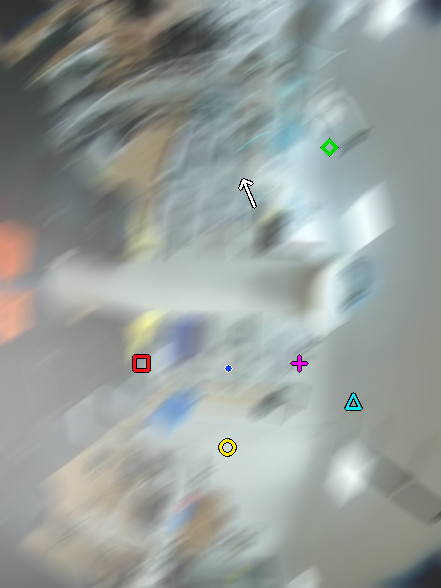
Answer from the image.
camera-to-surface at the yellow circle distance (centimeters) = 243
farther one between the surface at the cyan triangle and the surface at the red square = surface at the cyan triangle
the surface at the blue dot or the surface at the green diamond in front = surface at the blue dot
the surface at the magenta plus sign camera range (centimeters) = 260
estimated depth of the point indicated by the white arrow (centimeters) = 75
